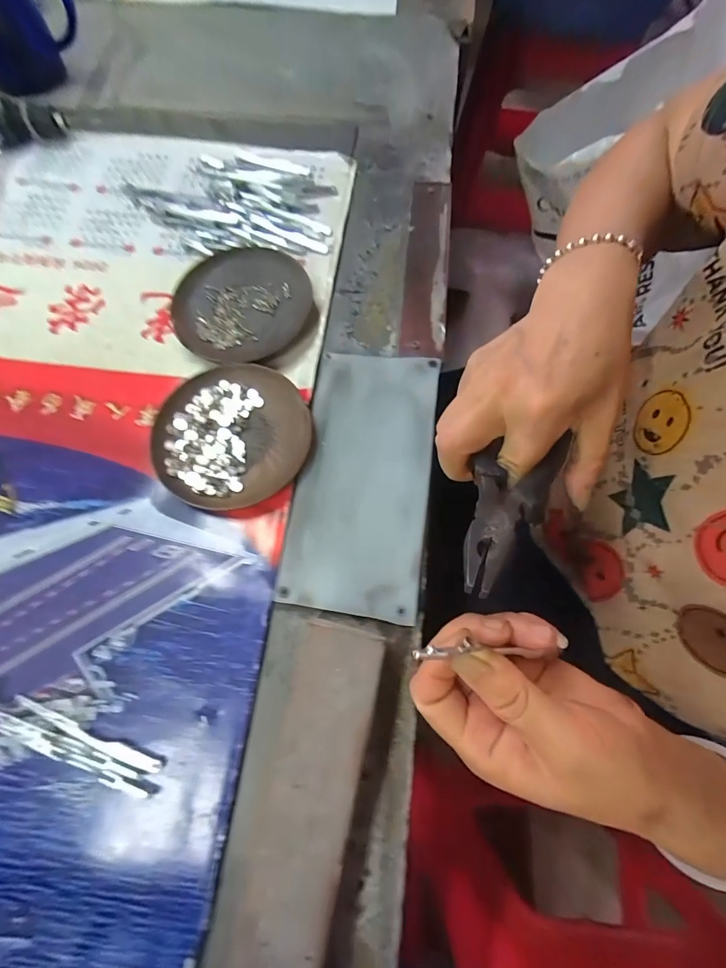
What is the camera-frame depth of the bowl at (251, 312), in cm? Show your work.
Opposite edges: (171, 305), (314, 305)
Physical size parallel to the image plane ≈ 12.3 cm
Size in the image = 314 - 171 = 143 px
Focal length ≈ 400 px
Distance = focal length · physical size / size in the image = 400 · 12.3 / 143 = 34.4 cm
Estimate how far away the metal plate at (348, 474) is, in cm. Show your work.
Opposite edges: (370, 357), (345, 615)
Physical size parallel to the image plane ≈ 18.7 cm
Size in the image = √((370 - 345)² + (615 - 357)²) = 259 px
Distance = focal length · physical size / size in the image = 400 · 18.7 / 259 = 28.9 cm
